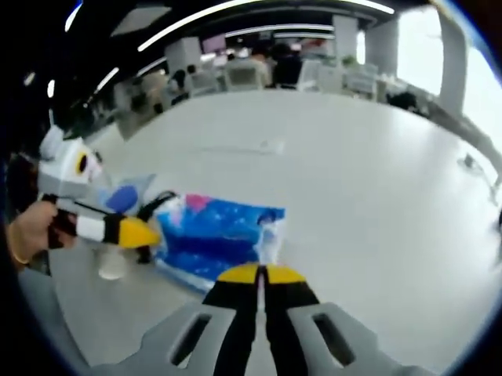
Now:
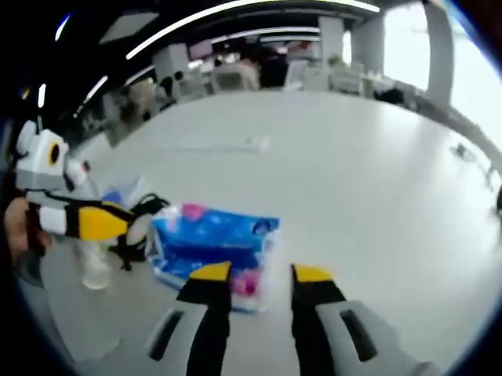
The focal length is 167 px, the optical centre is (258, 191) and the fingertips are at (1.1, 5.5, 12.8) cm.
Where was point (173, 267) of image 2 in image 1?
[177, 259]
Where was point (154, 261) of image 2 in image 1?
[158, 253]
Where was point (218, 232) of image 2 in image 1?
[222, 223]
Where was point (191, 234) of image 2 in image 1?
[195, 226]
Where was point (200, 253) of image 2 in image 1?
[202, 248]
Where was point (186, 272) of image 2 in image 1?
[187, 264]
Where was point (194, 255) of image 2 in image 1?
[196, 250]
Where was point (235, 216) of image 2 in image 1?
[240, 206]
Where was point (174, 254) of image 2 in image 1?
[178, 247]
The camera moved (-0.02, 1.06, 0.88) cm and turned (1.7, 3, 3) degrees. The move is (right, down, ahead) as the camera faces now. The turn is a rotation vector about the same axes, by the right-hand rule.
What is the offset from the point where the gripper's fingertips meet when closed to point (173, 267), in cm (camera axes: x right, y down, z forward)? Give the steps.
In image 1: (177, 259)
Lens distortion: too large to triangulate
Depth by eye ≈ 15.4 cm
Right of the camera ≈ -9.4 cm
Down from the camera ≈ 8.5 cm
From the fingertips = (right, down, depth) − fingertips = (-9.4, 8.5, 15.4) − (1.1, 5.5, 12.8) = (-10.5, 3.0, 2.6) cm
Between the fingers? no
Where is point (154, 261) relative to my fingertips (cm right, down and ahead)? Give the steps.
In image 1: (158, 253)
Lens distortion: too large to triangulate
Depth by eye ≈ 14.9 cm
Right of the camera ≈ -11.7 cm
Down from the camera ≈ 7.9 cm
From the fingertips = (right, down, depth) − fingertips = (-11.7, 7.9, 14.9) − (1.1, 5.5, 12.8) = (-12.8, 2.4, 2.1) cm
Between the fingers? no
